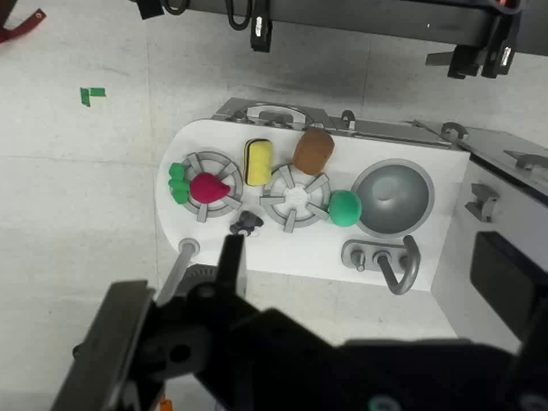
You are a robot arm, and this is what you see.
Estimate the distance that separates the yellow plush toy located at x=258, y=163 and the white cabinet located at x=531, y=219.
A. 20.0 cm
B. 9.3 cm
C. 43.2 cm

C

Is it the case that the grey post located at x=177, y=268 lies farther from the camera than the point at x=69, y=322?
A. Yes
B. No

B

Estimate how far from the lens the white counter located at x=286, y=254 is.
A. 141.6 cm
B. 85.2 cm

B

Can you tell me whether the yellow plush toy located at x=258, y=163 or the point at x=31, y=286 is closer to the camera?
A. the yellow plush toy located at x=258, y=163
B. the point at x=31, y=286

A

What's the depth of the white cabinet located at x=531, y=219 in this frame?
A. 78.8 cm
B. 56.2 cm

B

distance camera the point at x=278, y=181
A. 440.7 cm
B. 248.2 cm
C. 139.8 cm
D. 78.7 cm

D

Estimate depth: the sink located at x=400, y=196.
A. 80.6 cm
B. 31.8 cm
C. 50.6 cm
D. 20.0 cm

A

